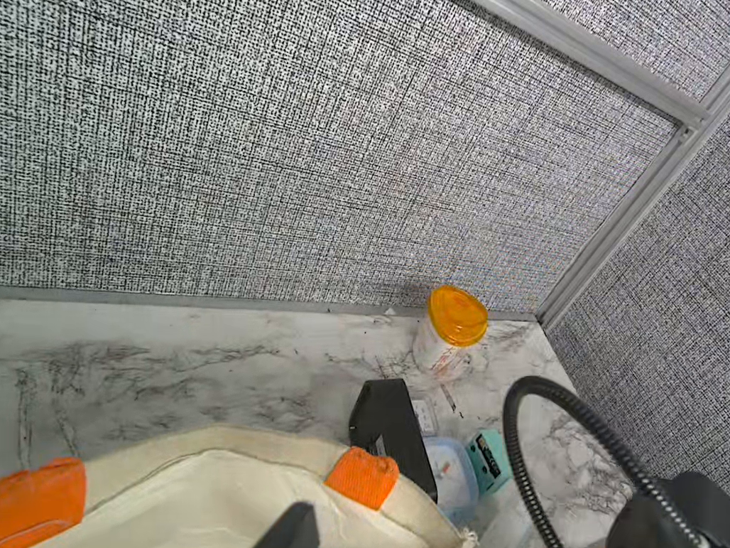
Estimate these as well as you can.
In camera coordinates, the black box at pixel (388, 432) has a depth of 0.504 m.
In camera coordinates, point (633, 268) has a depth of 0.781 m.
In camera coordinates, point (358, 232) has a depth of 0.704 m.
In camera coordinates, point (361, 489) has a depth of 0.316 m.
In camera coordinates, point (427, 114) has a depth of 0.598 m.
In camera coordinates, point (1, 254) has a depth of 0.594 m.
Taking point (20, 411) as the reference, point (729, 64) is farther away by 0.105 m.
